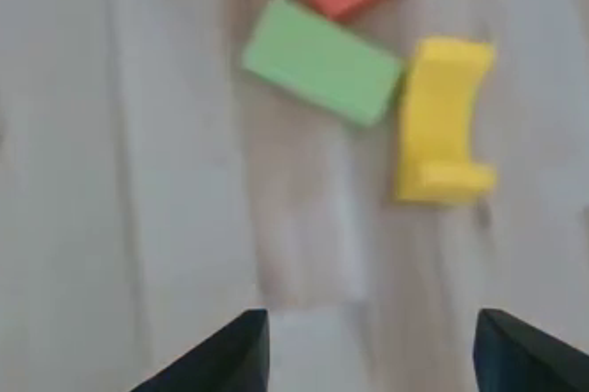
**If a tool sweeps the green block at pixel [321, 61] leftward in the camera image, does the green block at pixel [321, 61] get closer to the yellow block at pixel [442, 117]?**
no

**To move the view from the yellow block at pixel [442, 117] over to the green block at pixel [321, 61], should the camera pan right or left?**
left

